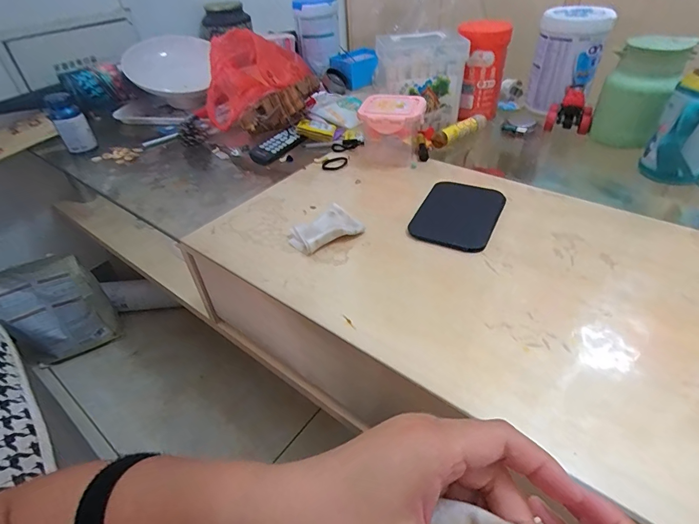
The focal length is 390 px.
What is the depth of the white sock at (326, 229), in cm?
56.5
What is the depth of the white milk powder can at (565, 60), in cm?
82.1
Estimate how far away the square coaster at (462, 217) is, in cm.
58.2
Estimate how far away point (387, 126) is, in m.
0.668
